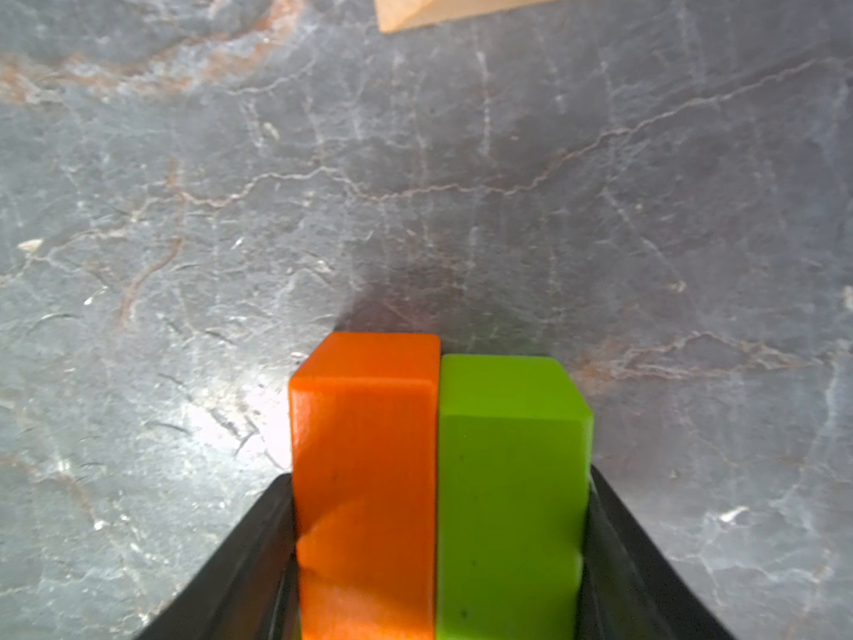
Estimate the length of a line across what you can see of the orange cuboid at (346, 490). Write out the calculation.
Actual size ≈ 2.9 cm
Opposite edges: (293, 489), (435, 492)
Size in pixels = √((435 − 293)² + (492 − 489)²) = 142 px
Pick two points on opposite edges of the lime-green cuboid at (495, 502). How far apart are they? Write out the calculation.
Actual size ≈ 2.9 cm
Opposite edges: (438, 501), (587, 504)
Size in pixels = √((587 − 438)² + (504 − 501)²) = 149 px
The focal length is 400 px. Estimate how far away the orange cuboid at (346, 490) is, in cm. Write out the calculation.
Depth = focal length × actual size ÷ size in pixels = 400 × 2.9 ÷ 142 = 8.2 cm
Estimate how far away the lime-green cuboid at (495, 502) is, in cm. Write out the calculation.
Depth = focal length × actual size ÷ size in pixels = 400 × 2.9 ÷ 149 = 7.8 cm
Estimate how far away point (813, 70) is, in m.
0.094
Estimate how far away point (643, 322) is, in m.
0.105
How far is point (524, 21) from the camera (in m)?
0.095
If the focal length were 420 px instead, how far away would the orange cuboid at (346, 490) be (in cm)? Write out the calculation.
Depth = focal length × actual size ÷ size in pixels = 420 × 2.9 ÷ 142 = 8.6 cm
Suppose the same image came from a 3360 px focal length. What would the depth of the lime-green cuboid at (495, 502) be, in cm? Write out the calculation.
Depth = focal length × actual size ÷ size in pixels = 3360 × 2.9 ÷ 149 = 65.4 cm
